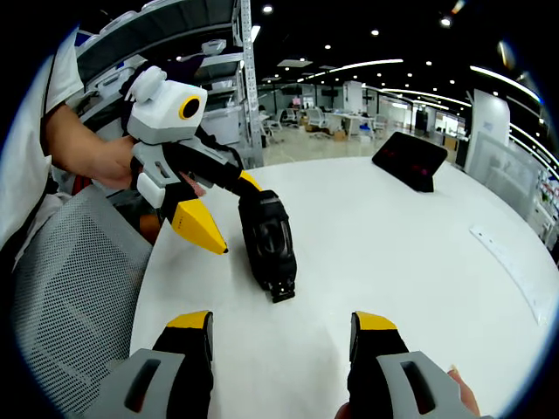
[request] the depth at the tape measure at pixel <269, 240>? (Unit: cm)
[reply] 17 cm
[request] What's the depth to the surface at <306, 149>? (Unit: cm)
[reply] 329 cm
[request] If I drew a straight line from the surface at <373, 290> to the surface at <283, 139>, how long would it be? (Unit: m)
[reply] 4.32 m
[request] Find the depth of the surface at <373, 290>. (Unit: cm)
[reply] 18 cm
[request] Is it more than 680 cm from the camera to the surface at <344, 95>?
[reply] no
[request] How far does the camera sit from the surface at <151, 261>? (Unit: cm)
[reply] 23 cm
